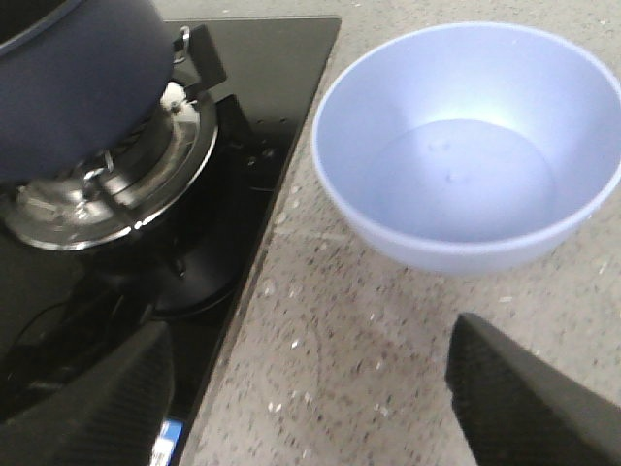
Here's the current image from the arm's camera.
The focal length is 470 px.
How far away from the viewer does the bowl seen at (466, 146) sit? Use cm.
29
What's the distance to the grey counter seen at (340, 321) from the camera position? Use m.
0.26
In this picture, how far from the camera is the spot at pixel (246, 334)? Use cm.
27
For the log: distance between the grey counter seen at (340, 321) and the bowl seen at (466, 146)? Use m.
0.13
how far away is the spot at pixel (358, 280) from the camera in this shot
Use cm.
28
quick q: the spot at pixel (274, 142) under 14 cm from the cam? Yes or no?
No
